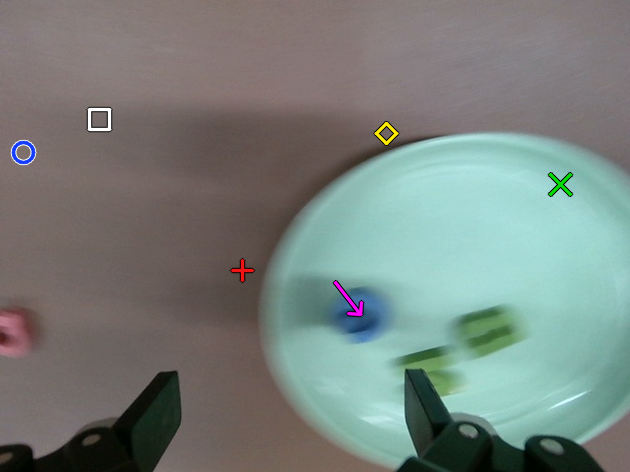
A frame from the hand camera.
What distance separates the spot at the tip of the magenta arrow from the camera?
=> 21.6 cm
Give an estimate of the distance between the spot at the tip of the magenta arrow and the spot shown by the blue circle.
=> 21.5 cm
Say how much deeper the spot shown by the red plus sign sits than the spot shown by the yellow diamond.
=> 3.4 cm
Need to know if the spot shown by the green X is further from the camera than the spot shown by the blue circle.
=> no
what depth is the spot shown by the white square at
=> 20.6 cm
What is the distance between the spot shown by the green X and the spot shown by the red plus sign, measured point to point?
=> 17.2 cm
